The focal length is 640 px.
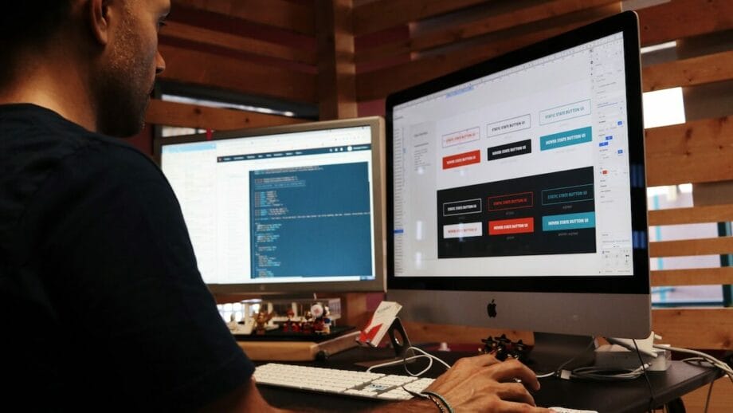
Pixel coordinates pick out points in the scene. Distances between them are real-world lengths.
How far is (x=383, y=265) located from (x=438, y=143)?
14.9 inches

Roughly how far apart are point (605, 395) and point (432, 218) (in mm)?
543

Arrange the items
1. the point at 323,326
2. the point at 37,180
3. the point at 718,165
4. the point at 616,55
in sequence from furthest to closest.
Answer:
1. the point at 718,165
2. the point at 323,326
3. the point at 616,55
4. the point at 37,180

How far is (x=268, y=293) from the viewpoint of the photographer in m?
1.71

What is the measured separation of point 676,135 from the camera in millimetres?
2070

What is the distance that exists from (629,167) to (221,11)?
1.93m

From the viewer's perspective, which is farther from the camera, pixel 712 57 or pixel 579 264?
pixel 712 57

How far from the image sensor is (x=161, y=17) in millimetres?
863

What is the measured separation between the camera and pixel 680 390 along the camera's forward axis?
3.31ft

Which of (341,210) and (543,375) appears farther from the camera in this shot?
(341,210)

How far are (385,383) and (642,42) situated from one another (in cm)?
173

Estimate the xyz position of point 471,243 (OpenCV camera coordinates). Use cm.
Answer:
(21, 8, 129)

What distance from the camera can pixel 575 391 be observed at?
1.01 m

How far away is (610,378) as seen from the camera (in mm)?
1062

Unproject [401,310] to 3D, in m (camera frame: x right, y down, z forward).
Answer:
(0.08, 0.24, 1.44)

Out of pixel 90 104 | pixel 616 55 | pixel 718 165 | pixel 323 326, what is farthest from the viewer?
pixel 718 165

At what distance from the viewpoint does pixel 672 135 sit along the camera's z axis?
2074 millimetres

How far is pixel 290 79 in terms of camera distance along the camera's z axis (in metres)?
2.66

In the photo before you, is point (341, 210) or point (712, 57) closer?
point (341, 210)

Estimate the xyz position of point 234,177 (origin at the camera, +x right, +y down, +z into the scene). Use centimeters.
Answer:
(-36, -8, 175)

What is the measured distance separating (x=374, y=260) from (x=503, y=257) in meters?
0.46

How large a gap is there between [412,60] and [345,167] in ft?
4.22

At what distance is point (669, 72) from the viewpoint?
6.99 ft
